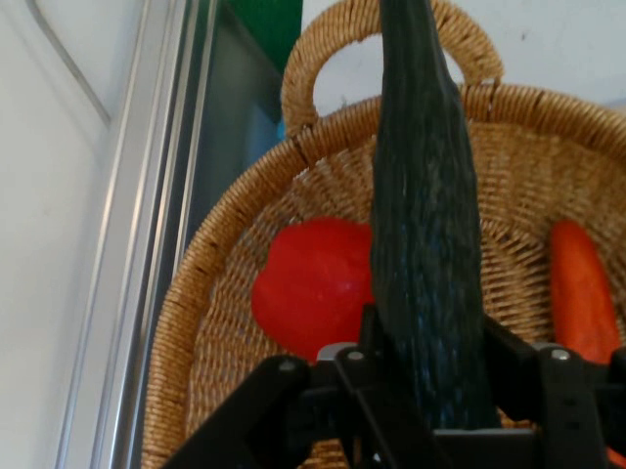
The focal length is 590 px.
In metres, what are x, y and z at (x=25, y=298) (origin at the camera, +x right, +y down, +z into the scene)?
(-0.181, 0.041, 0.375)

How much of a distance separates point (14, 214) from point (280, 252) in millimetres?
191

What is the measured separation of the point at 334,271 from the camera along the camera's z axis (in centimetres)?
27.6

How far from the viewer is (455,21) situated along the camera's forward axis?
0.271 metres

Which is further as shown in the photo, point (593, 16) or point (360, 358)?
point (593, 16)

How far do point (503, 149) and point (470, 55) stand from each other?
0.055 metres

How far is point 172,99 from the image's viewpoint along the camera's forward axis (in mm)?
487

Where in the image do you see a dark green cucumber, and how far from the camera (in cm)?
[428,225], 14.9 cm

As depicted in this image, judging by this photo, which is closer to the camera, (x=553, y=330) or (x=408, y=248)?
(x=408, y=248)

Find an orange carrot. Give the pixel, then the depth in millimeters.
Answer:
(580, 293), 271 millimeters

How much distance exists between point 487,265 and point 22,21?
337mm

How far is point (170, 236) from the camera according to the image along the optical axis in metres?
0.440

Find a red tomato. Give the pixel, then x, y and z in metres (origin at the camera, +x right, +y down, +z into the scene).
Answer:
(312, 282), at (-0.001, 0.023, 0.277)

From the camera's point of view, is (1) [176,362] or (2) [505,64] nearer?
(1) [176,362]

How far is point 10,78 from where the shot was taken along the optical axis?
0.383m

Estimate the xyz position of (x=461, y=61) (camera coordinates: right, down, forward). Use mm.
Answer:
(69, -81, 279)

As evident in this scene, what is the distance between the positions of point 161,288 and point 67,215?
0.271 feet

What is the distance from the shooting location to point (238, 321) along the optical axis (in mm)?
328

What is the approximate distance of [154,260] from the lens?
421 mm

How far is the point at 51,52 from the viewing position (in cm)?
42.0
